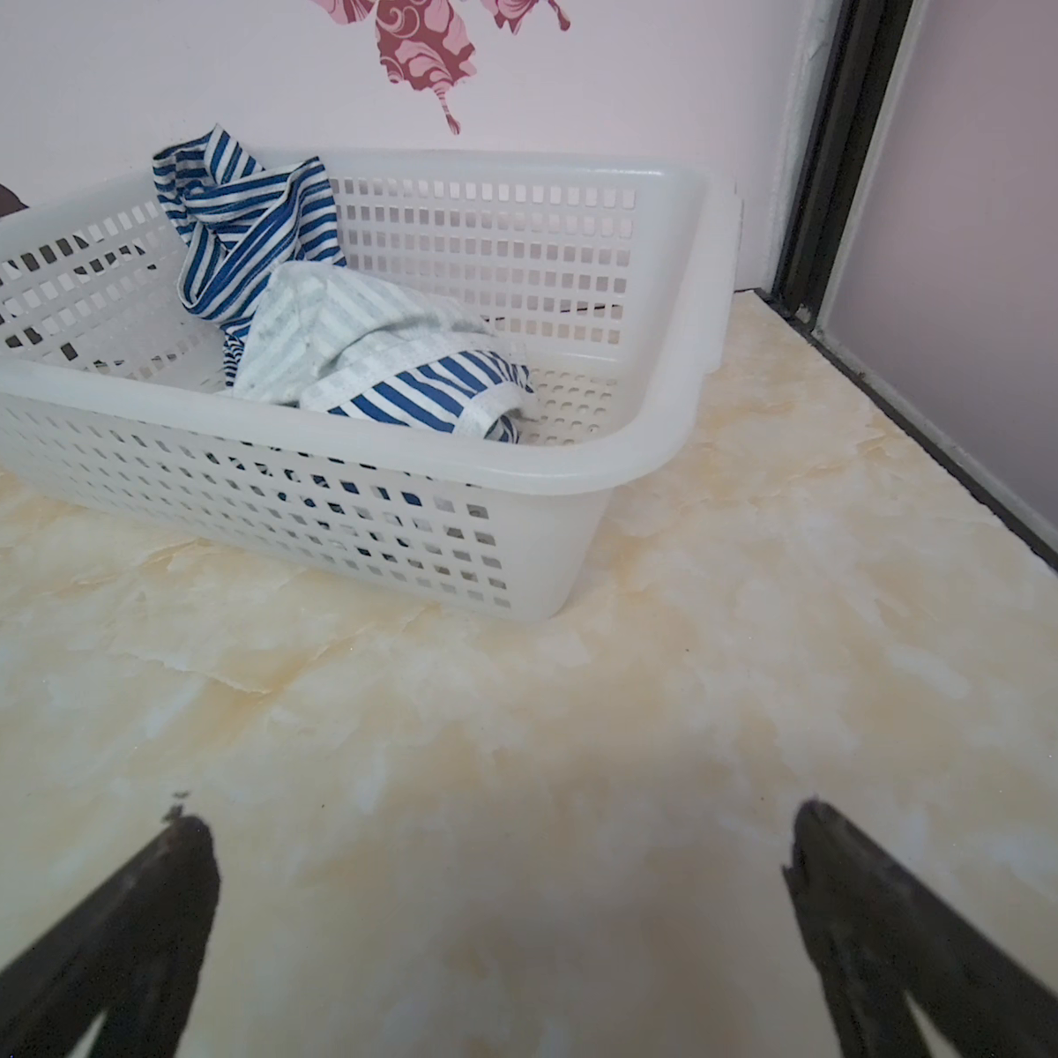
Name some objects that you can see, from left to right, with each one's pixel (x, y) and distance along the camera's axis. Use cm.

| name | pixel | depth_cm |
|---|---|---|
| blue striped cloth | [238, 219] | 37.1 |
| blue striped cloth | [329, 339] | 24.4 |

